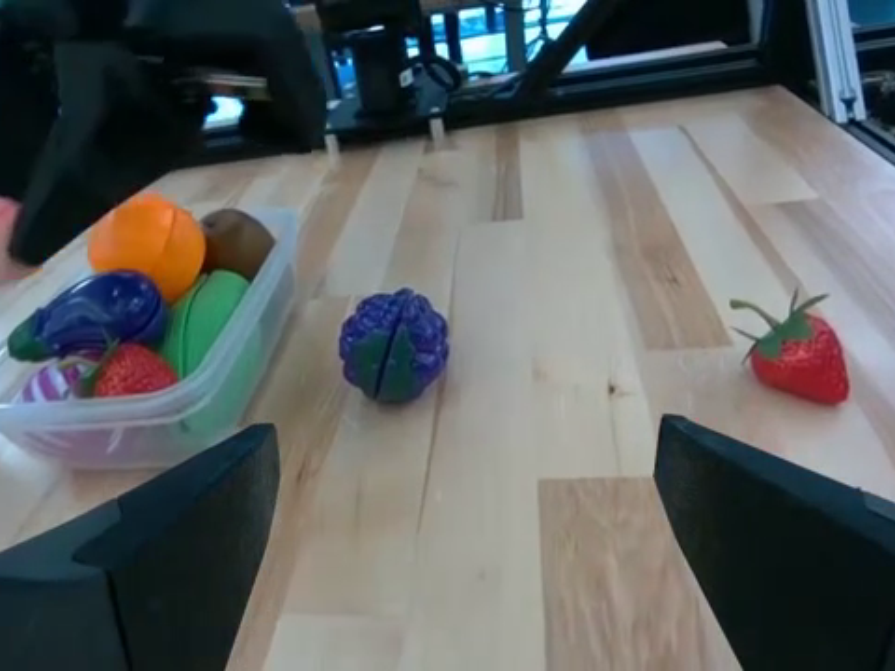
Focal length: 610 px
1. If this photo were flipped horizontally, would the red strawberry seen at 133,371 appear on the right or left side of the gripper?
right
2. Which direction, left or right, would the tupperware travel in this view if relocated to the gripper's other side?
right
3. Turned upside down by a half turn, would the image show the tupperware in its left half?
no
